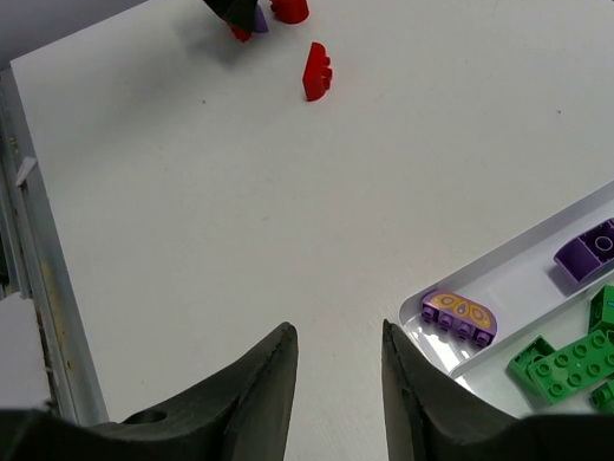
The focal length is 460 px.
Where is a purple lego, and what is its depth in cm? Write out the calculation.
Pixel: (602, 246)
Endpoints: (586, 233), (607, 271)
Apparent size = sqrt((607 - 586)^2 + (271 - 233)^2) = 43 px
Physical size ≈ 3.6 cm
Depth = focal length * physical size / apparent size = 460 * 3.6 / 43 = 38.5 cm
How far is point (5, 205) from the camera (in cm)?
52.5
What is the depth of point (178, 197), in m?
0.50
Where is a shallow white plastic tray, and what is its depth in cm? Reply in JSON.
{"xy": [516, 280], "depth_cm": 40.9}
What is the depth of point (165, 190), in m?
0.51
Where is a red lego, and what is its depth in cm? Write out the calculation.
Pixel: (317, 77)
Endpoints: (312, 100), (323, 46)
Apparent size = sqrt((323 - 312)^2 + (100 - 46)^2) = 55 px
Physical size ≈ 6.4 cm
Depth = focal length * physical size / apparent size = 460 * 6.4 / 55 = 53.5 cm
